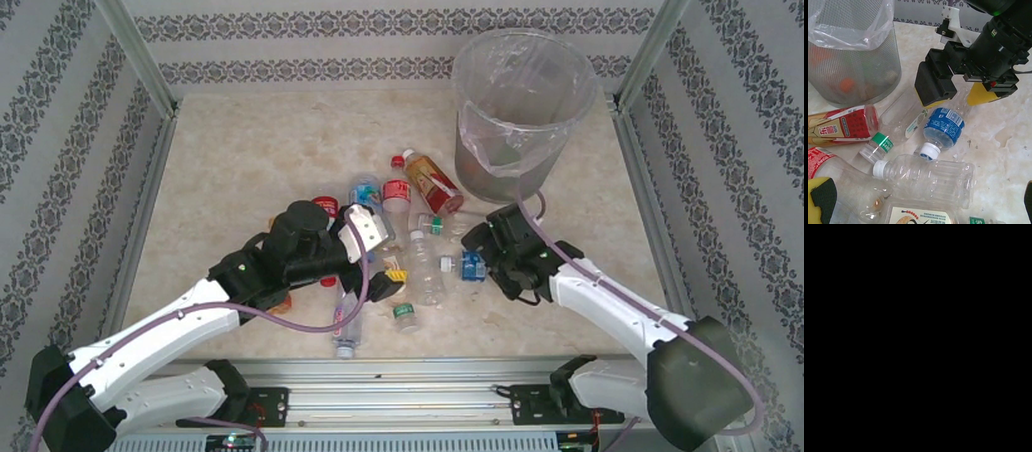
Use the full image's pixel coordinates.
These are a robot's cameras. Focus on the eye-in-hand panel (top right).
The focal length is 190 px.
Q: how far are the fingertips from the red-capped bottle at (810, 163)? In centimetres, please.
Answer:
28.1 cm
